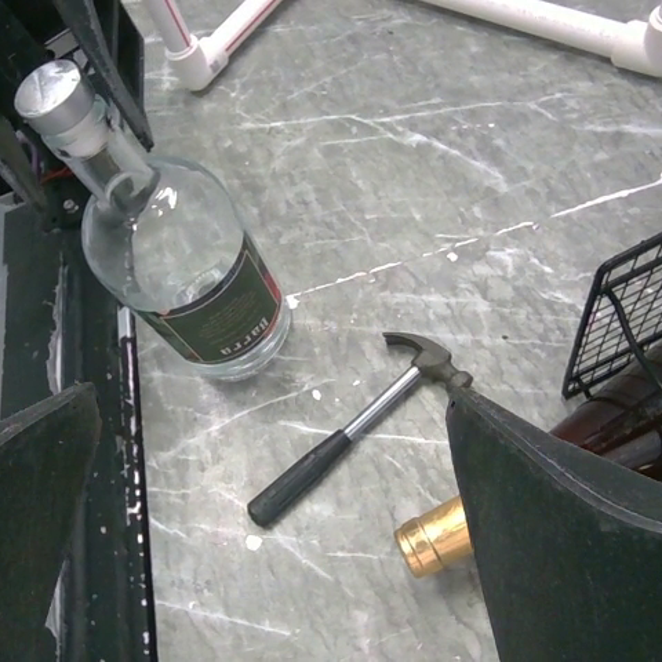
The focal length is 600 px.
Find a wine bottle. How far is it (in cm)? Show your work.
Location: (173, 255)
Opposite edges: (95, 272), (200, 166)
Span in pixels = sqrt((200 - 95)**2 + (272 - 166)**2) = 149 px
Actual span ~ 8.0 cm
Depth = focal length * actual span / span in pixels = 600 * 8.0 / 149 = 32.2 cm
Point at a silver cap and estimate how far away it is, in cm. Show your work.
Location: (51, 99)
Opposite edges: (23, 118), (82, 79)
Span in pixels = sqrt((82 - 23)**2 + (118 - 79)**2) = 71 px
Actual span ~ 3.0 cm
Depth = focal length * actual span / span in pixels = 600 * 3.0 / 71 = 25.4 cm
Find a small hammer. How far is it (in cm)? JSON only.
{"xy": [312, 468], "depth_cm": 38.8}
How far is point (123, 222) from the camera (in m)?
0.308
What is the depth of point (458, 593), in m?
0.343
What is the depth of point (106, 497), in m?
0.428
